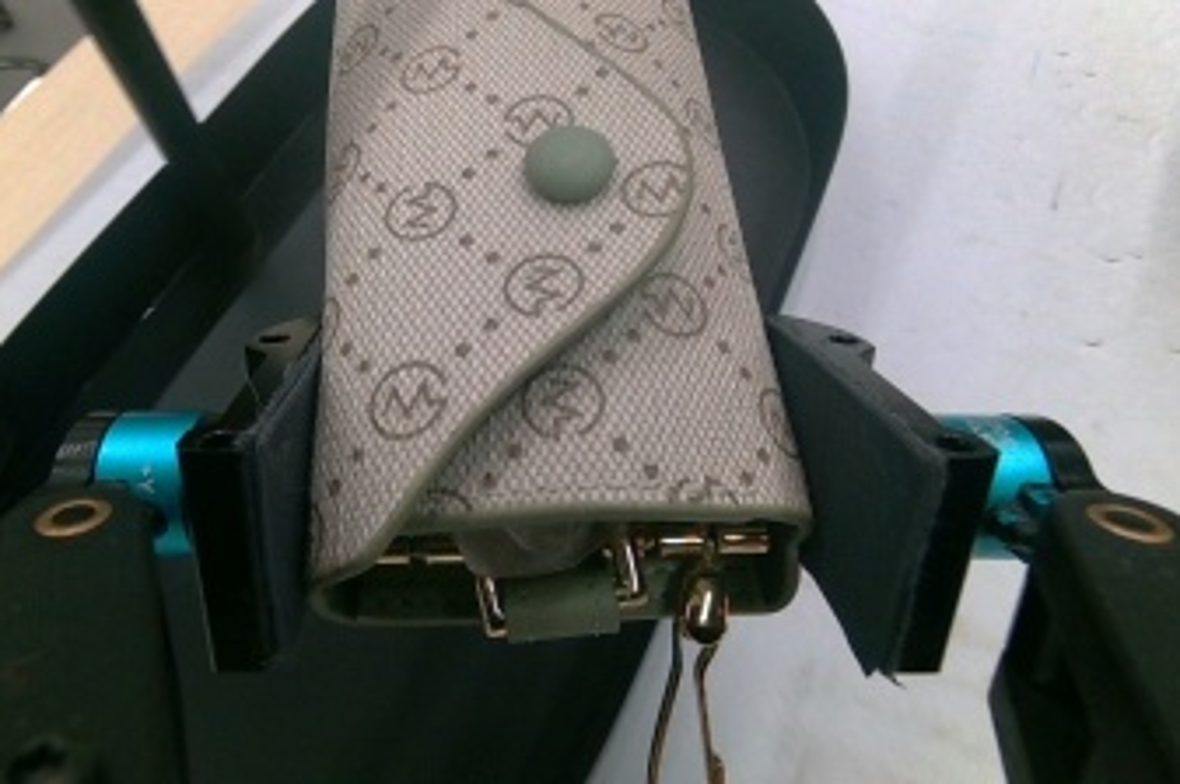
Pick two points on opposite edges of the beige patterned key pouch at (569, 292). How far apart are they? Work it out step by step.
Physical size: about 4.7 cm
Edges: (330, 292), (751, 292)
Apparent size = 751 - 330 = 421 px
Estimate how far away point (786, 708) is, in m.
0.15
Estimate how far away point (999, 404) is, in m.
0.18
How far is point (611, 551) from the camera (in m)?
0.08
